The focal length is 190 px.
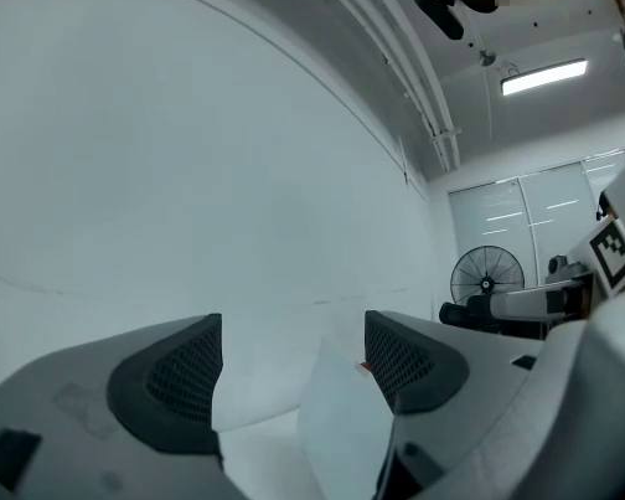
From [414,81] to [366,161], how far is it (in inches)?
40.47

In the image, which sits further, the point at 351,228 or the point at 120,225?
the point at 351,228

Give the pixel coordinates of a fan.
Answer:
(485, 276)

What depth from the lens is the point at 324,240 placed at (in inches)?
26.66

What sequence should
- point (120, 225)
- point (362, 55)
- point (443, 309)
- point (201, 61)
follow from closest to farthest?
point (120, 225), point (201, 61), point (443, 309), point (362, 55)

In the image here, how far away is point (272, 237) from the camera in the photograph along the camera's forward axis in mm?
516

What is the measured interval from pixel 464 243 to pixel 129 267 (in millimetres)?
3067

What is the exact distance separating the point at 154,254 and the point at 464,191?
3237 mm

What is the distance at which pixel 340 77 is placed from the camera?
1.06 metres

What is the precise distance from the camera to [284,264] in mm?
542

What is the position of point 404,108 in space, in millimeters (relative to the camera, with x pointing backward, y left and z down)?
(-2044, -1344, -1906)

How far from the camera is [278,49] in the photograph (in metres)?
0.57

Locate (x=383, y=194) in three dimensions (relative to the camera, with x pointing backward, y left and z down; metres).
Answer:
(-1.152, -0.469, -0.353)

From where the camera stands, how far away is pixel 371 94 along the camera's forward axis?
1.46 metres

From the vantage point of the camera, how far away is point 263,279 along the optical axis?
0.49 metres

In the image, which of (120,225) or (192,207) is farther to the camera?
(192,207)

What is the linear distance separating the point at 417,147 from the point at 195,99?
326.2 cm

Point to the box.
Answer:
[340,434]

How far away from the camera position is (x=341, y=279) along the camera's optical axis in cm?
73.3
